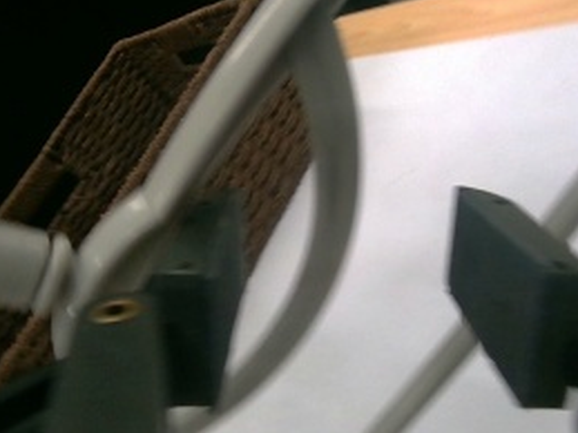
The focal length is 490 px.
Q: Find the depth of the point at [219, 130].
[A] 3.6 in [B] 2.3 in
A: [A] 3.6 in
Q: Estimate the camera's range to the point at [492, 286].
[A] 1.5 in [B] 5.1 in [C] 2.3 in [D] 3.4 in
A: [D] 3.4 in
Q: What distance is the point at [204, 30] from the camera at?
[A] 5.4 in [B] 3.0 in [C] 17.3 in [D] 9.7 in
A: [C] 17.3 in
